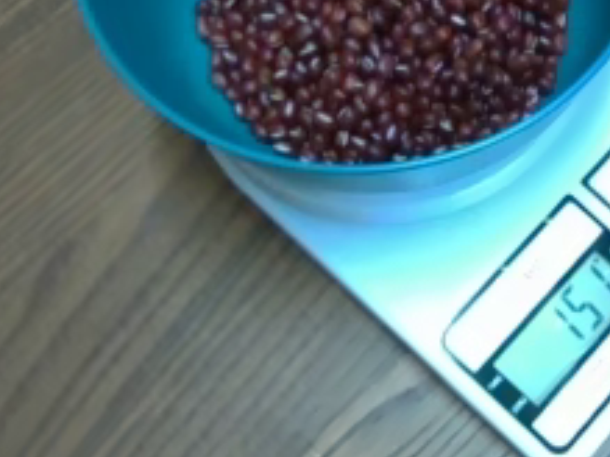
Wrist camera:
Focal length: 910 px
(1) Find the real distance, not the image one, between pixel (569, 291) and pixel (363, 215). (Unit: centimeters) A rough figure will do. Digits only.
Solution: 7
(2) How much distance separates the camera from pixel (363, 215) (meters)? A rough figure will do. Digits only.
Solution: 0.30
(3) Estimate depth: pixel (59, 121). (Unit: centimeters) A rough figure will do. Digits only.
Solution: 37
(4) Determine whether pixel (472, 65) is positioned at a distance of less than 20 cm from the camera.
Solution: no
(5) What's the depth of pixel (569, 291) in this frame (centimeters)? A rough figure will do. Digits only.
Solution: 29
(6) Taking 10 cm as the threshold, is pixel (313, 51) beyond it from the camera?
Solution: yes
